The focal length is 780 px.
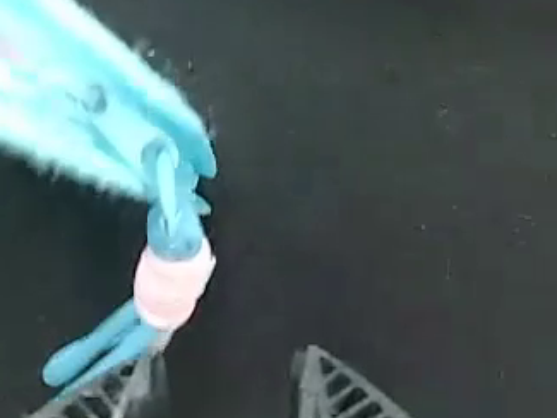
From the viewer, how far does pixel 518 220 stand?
13.75 inches

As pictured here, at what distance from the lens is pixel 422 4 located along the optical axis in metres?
0.389

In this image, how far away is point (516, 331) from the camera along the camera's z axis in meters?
0.328

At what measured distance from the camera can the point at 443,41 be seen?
382 mm

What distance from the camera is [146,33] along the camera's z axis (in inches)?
13.63

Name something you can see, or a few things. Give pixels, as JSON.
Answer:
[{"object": "zipper cord", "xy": [170, 281]}]

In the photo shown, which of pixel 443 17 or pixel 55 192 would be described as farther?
pixel 443 17

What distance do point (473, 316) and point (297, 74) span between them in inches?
5.14

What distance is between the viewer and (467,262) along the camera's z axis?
33.5 cm

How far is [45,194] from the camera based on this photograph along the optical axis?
11.95 inches

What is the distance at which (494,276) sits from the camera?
1.100 ft

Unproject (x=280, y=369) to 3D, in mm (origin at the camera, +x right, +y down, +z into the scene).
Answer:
(1, 62, 298)

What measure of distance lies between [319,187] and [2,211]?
0.429ft

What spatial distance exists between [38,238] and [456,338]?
17.2cm

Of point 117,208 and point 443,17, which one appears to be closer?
point 117,208

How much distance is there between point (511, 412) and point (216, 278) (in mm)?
128

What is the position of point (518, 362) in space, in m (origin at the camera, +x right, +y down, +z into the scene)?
(0.097, 0.062, 0.322)

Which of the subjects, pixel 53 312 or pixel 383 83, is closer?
pixel 53 312
